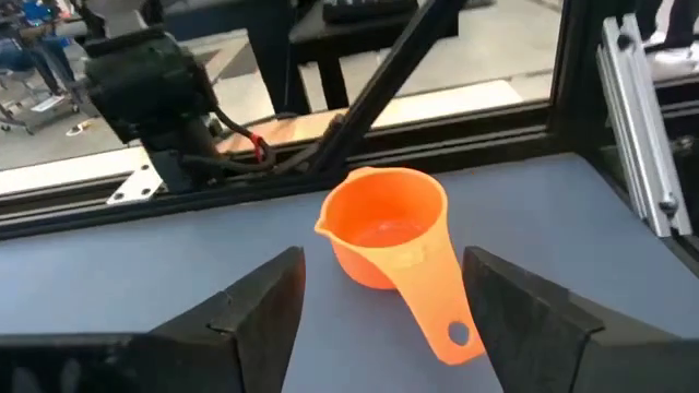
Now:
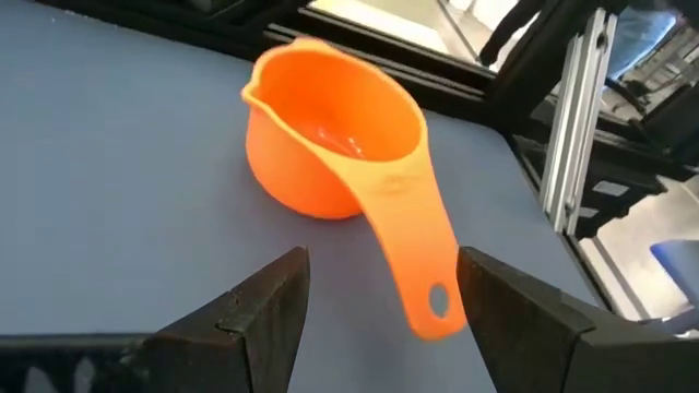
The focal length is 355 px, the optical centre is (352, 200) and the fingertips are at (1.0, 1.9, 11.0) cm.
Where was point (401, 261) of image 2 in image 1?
[422, 312]
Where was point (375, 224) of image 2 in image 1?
[401, 291]
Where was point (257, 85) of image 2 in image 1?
[323, 220]
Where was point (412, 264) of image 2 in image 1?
[431, 312]
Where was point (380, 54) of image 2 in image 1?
[441, 136]
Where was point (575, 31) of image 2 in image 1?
[595, 44]
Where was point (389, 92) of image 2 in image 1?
[422, 182]
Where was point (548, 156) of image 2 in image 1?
[623, 162]
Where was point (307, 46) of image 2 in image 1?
[357, 176]
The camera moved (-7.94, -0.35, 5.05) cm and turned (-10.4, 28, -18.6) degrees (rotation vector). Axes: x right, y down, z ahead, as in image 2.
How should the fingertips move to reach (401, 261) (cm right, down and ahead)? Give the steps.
In image 1: (422, 312)
Lens distortion: small
Corrected for the turn = (422, 312) rotated by (10.4, -28, 18.6) degrees = (218, 235)
Disparity in x = 218 − 401 = -183 px
Pixels from centre = 218 − 352 = -134 px
Depth = (focal length × move right − pixels from centre × move ahead) ÷ disparity = (355 × (-7.94) − (-134) × 5.05) ÷ (-183) = (-2818.7 − (-676.7)) ÷ (-183) = -2142 ÷ (-183) = 11.7 cm
Right of the camera = (x − centre x) × depth ÷ focal length = (401 − 352) × 11.7 ÷ 355 = 1.6 cm
Down from the camera = (y − centre y) × depth ÷ focal length = (261 − 200) × 11.7 ÷ 355 = 2.0 cm
Offset = (right, down, depth) − fingertips = (1.6, 2.0, 11.7) − (1.0, 1.9, 11.0) = (0.6, 0.1, 0.7) cm
Between the fingers? maybe
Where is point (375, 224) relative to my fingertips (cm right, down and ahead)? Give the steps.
In image 1: (401, 291)
Lens distortion: small
Corrected for the turn = (401, 291) rotated by (10.4, -28, 18.6) degrees = (202, 210)
Disparity in x = 202 − 375 = -173 px
Pixels from centre = 202 − 352 = -150 px
Depth = (focal length × move right − pixels from centre × move ahead) ÷ disparity = (355 × (-7.94) − (-150) × 5.05) ÷ (-173) = (-2818.7 − (-757.5)) ÷ (-173) = -2061.2 ÷ (-173) = 11.9 cm
Right of the camera = (x − centre x) × depth ÷ focal length = (375 − 352) × 11.9 ÷ 355 = 0.8 cm
Down from the camera = (y − centre y) × depth ÷ focal length = (224 − 200) × 11.9 ÷ 355 = 0.8 cm
Offset = (right, down, depth) − fingertips = (0.8, 0.8, 11.9) − (1.0, 1.9, 11.0) = (-0.2, -1.1, 0.9) cm
Between the fingers? maybe
